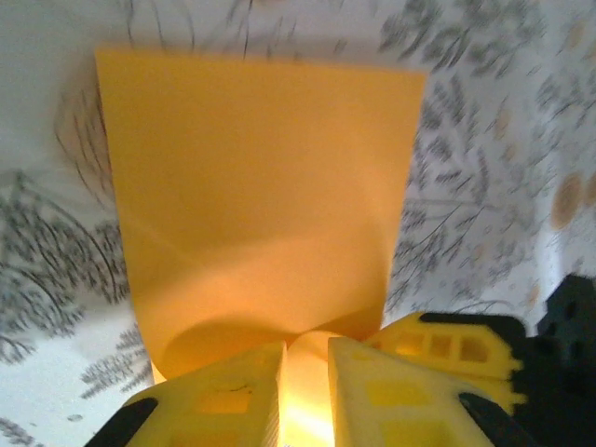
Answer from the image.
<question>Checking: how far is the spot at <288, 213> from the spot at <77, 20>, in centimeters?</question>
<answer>Roughly 7.3 centimeters.</answer>
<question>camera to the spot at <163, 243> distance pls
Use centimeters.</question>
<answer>Roughly 10.2 centimeters.</answer>
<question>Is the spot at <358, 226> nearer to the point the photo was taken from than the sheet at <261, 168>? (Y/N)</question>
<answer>N.</answer>
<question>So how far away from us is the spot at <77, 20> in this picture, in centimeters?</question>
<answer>Roughly 7.9 centimeters.</answer>
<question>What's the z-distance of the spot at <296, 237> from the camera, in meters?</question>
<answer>Roughly 0.124 meters.</answer>
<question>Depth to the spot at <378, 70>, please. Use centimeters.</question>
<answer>Roughly 12.5 centimeters.</answer>
